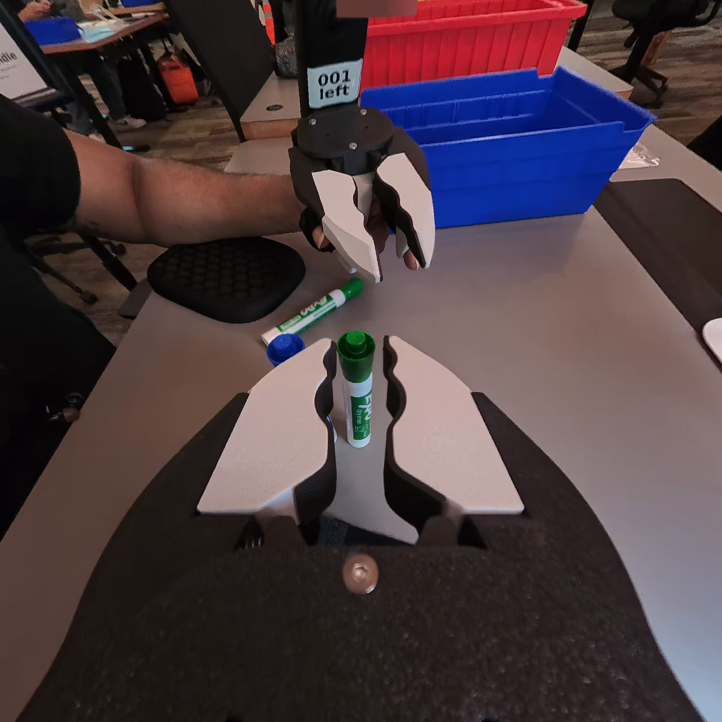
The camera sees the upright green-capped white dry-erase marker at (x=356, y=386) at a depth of 6.5 inches.
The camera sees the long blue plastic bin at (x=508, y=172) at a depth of 13.1 inches.
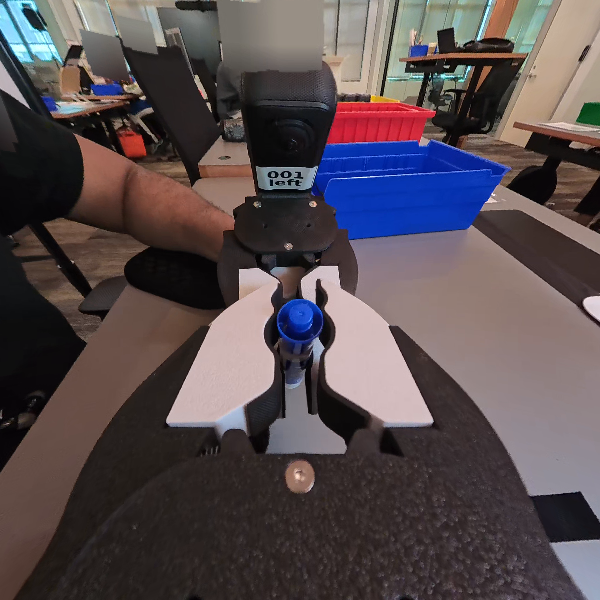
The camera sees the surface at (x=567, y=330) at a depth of 10.8 inches.
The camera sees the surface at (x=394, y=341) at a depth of 3.5 inches.
